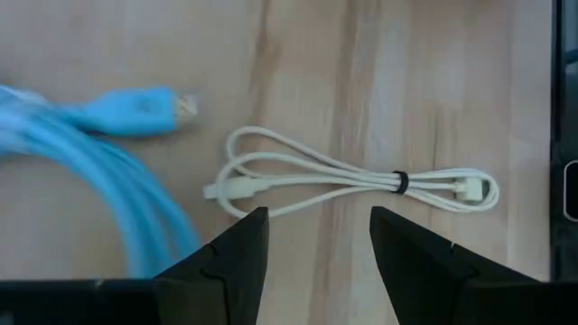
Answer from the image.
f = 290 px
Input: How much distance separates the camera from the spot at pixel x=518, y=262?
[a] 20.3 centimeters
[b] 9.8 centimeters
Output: [a] 20.3 centimeters
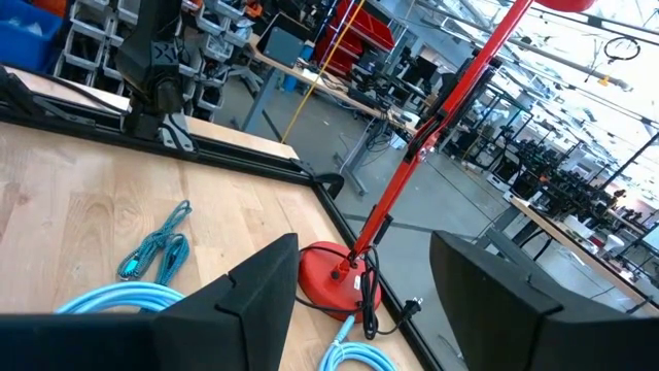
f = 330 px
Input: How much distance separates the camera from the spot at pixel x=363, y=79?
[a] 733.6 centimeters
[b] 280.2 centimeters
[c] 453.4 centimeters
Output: [b] 280.2 centimeters
